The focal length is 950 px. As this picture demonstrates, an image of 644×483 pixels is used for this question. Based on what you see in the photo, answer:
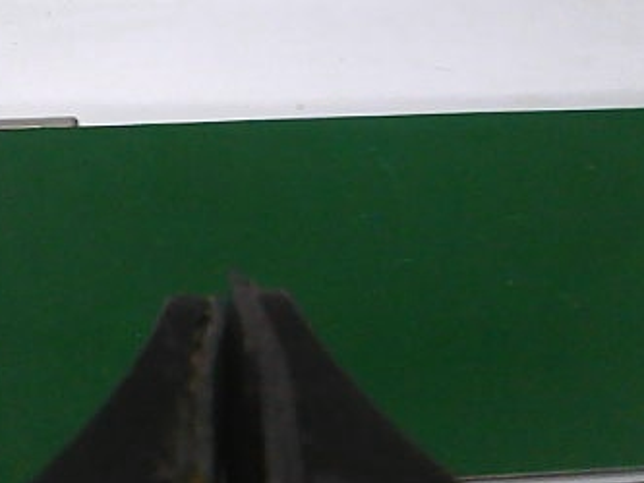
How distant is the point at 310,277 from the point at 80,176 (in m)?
0.10

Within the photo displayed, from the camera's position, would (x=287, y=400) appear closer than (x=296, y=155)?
Yes

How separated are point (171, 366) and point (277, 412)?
0.047ft

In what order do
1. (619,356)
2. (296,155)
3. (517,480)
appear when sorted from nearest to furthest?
(517,480) → (619,356) → (296,155)

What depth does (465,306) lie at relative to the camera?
343 millimetres

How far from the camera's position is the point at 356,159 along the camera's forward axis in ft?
1.23

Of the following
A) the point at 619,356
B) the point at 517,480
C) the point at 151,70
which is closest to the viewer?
the point at 517,480

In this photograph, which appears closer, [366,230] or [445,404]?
[445,404]

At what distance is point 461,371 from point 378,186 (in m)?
0.08

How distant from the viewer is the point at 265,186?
14.28 inches

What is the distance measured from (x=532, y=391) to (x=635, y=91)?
24.5cm

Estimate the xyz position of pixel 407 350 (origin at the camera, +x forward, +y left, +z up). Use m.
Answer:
(0.330, -0.028, -0.036)

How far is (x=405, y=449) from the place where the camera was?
85 millimetres

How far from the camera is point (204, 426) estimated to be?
8.9 centimetres

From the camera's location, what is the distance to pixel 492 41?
20.64 inches

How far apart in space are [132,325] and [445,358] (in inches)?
4.17

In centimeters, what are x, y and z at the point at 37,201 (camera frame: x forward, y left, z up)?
(34.5, 10.6, 1.4)

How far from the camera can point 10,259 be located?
33.0cm

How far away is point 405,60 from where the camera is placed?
1.666 feet

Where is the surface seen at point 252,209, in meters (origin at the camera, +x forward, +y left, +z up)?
(0.356, 0.026, 0.012)

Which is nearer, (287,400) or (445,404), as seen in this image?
(287,400)

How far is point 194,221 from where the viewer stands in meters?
0.35

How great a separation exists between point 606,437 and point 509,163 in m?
0.11
